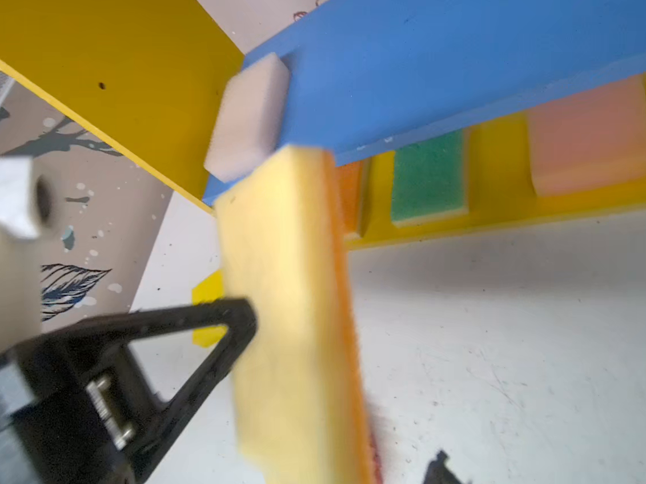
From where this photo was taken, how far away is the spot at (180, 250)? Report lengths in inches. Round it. The spot at (180, 250) sits about 26 inches away.
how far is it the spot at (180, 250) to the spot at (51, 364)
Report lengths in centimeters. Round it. approx 56 centimeters
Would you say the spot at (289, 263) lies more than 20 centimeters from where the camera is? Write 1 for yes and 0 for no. 0
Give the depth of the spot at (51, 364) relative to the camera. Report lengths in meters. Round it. Somewhere near 0.13 meters.
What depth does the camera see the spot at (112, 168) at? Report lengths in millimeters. It's roughly 733 millimeters from the lens.
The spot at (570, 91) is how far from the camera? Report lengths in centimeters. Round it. The depth is 23 centimeters.
